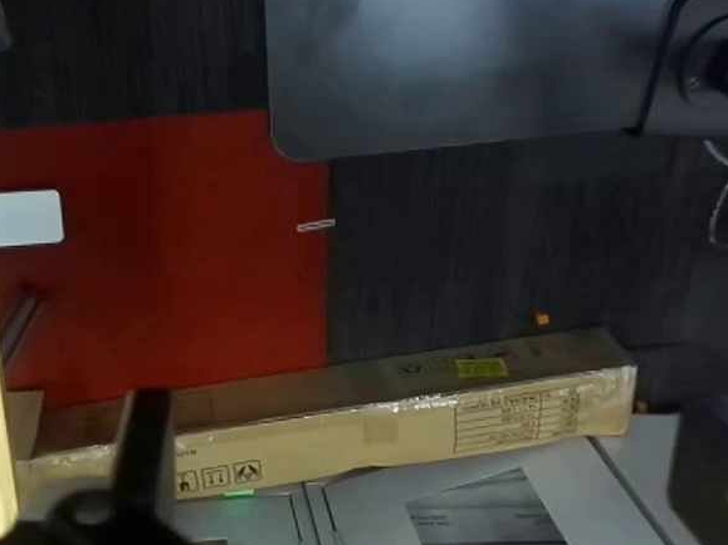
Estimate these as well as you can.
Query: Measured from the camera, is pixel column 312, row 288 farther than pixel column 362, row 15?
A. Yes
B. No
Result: A
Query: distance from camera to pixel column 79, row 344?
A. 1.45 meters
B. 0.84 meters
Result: A
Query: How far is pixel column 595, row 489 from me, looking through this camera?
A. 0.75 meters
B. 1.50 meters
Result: B
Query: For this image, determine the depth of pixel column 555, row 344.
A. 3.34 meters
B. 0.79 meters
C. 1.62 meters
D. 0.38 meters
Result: C
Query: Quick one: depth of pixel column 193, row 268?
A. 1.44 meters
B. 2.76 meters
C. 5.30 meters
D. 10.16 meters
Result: A
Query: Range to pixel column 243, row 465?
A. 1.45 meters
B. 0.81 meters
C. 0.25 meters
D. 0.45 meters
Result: A
